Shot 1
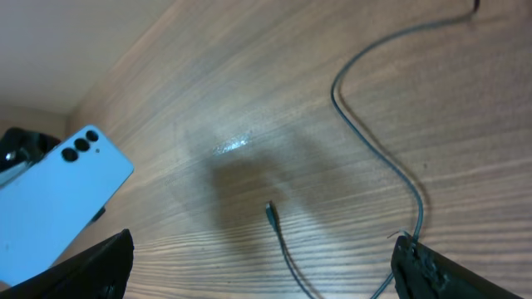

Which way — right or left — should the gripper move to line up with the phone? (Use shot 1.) left
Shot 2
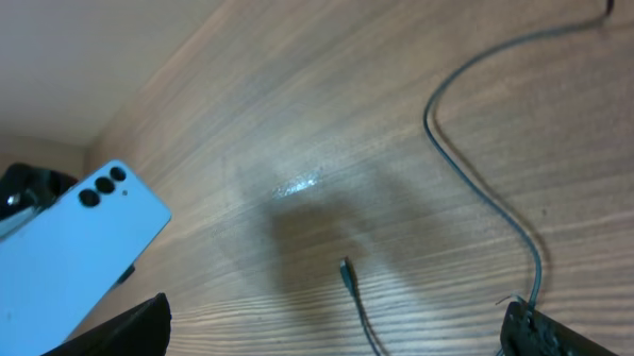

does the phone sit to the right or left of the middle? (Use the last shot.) left
